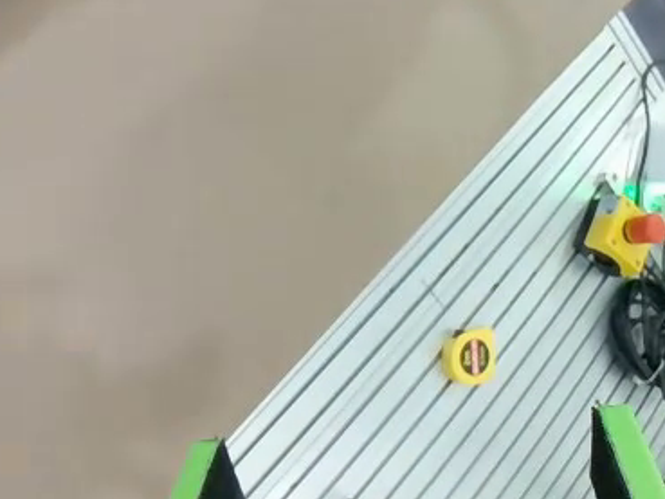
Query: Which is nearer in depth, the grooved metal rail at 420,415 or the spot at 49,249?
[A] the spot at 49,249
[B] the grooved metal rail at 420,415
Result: [A] the spot at 49,249
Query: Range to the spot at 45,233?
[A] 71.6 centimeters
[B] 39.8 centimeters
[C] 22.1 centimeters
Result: [B] 39.8 centimeters
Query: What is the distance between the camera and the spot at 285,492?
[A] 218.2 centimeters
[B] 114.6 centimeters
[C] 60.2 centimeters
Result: [C] 60.2 centimeters
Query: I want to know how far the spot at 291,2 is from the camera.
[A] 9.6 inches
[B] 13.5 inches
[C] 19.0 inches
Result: [C] 19.0 inches
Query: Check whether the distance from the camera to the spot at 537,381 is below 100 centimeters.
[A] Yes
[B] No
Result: [A] Yes
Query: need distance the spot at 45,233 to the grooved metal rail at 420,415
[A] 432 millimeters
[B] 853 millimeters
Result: [A] 432 millimeters
